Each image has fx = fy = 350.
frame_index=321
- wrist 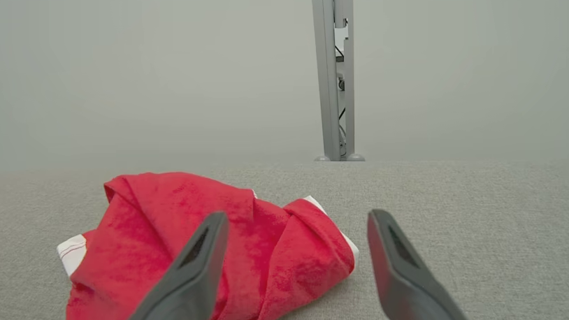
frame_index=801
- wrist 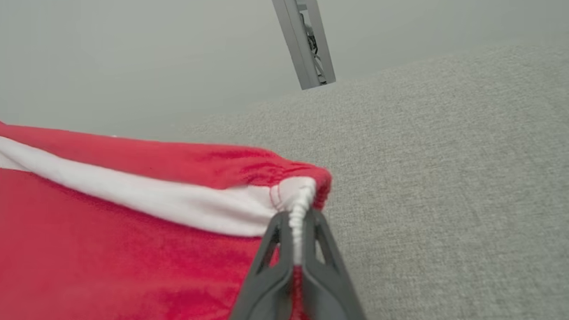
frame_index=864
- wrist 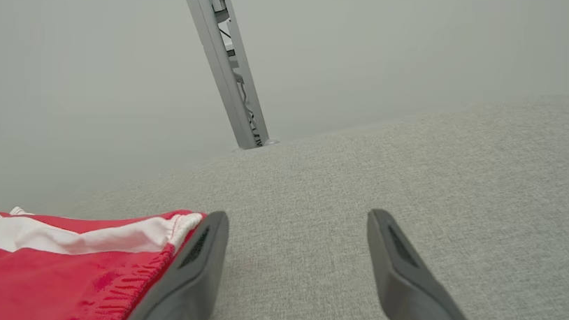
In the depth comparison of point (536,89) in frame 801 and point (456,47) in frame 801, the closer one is point (536,89) in frame 801.
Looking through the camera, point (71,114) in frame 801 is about 702 millimetres away.
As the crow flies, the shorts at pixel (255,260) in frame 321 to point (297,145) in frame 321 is 539 millimetres.
